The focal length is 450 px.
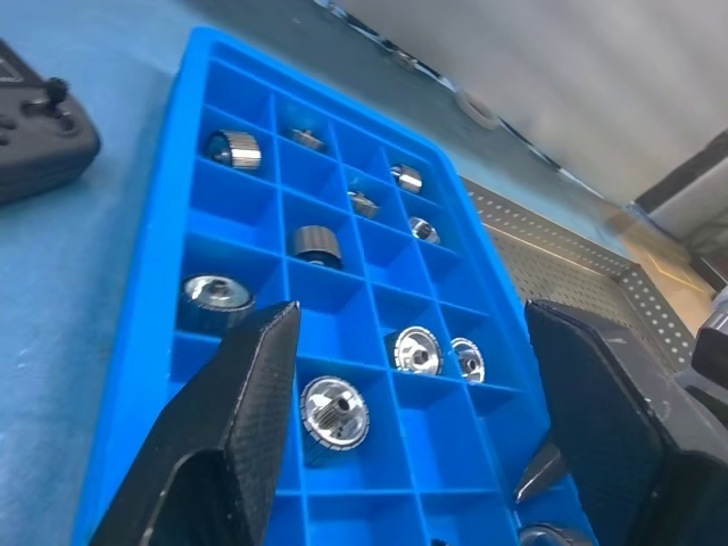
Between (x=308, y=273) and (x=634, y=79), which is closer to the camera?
(x=308, y=273)

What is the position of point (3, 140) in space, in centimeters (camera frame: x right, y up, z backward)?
(-14.5, 5.4, -17.7)

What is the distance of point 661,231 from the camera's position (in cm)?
107.4

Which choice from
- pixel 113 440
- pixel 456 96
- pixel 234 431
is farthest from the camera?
pixel 456 96

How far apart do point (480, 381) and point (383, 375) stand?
77 mm

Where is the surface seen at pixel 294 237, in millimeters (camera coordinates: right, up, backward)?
(-39, 20, -248)

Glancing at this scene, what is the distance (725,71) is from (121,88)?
0.943 m

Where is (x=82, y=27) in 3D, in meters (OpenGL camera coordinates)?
(-0.197, 0.172, -0.308)

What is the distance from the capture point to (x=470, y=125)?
2.334 feet

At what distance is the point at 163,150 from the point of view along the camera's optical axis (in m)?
0.195

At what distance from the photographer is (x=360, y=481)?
198 mm

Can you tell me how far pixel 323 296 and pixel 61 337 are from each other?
4.76 inches

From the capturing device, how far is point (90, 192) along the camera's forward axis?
224mm

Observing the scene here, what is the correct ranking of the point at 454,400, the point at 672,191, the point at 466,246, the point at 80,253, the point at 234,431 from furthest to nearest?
the point at 672,191 > the point at 466,246 > the point at 454,400 > the point at 80,253 > the point at 234,431

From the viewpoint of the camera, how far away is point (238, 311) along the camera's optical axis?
0.629ft

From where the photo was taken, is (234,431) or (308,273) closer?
(234,431)

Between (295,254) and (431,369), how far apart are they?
0.097 meters

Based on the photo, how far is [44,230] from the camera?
0.644 ft

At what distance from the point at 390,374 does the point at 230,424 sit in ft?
0.508

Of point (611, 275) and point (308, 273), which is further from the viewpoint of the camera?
point (611, 275)

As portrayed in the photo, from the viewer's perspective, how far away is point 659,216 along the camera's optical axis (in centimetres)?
104.5

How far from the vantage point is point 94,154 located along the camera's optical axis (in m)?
0.209

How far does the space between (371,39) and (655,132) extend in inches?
22.44
